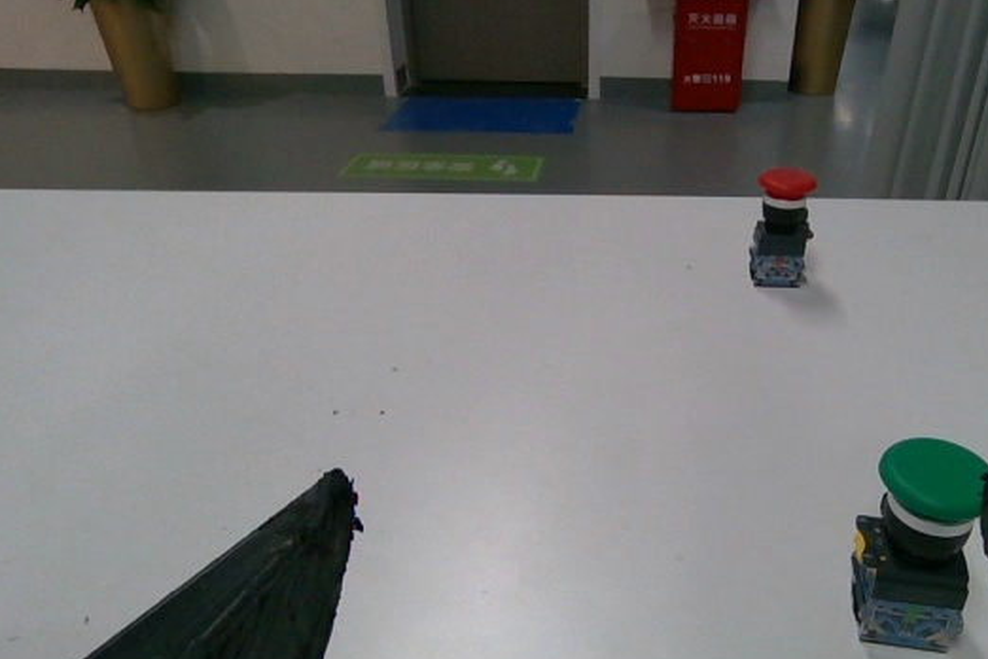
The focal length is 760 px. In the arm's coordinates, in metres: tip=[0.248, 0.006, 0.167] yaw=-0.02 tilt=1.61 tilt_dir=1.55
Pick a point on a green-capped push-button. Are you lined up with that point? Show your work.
Green-capped push-button: at (928, 542)
Spot straight below the gripper: below the picture
Gap right in the picture: about 0.096 m
Gap up in the picture: about 0.102 m
Picture right, in the arm's axes = (cos(yaw), sin(yaw)) = (cos(-0.02), sin(-0.02)) = (1.000, -0.020)
Picture up, in the arm's axes = (-sin(yaw), cos(yaw)) = (0.020, 1.000)
Move = gap right * picture right + gap up * picture up = 0.096 * (1.000, -0.020) + 0.102 * (0.020, 1.000) = (0.098, 0.100) m
Target = tip + move = (0.248, 0.006) + (0.098, 0.100) = (0.346, 0.106) m
Distance to move = sqrt(0.098^2 + 0.100^2) = 0.140 m
Lined up (within 0.02 m)? 0.140 >= 0.02, so no
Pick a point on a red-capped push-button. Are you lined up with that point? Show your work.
Red-capped push-button: at (782, 230)
Spot straight below the gripper: below the picture
Gap right in the picture: about 0.112 m
Gap up in the picture: about 0.393 m
Picture right, in the arm's axes = (cos(yaw), sin(yaw)) = (cos(-0.02), sin(-0.02)) = (1.000, -0.020)
Picture up, in the arm's axes = (-sin(yaw), cos(yaw)) = (0.020, 1.000)
Move = gap right * picture right + gap up * picture up = 0.112 * (1.000, -0.020) + 0.393 * (0.020, 1.000) = (0.120, 0.391) m
Target = tip + move = (0.248, 0.006) + (0.120, 0.391) = (0.368, 0.397) m
Distance to move = sqrt(0.120^2 + 0.391^2) = 0.409 m
Lined up (within 0.02 m)? 0.409 >= 0.02, so no
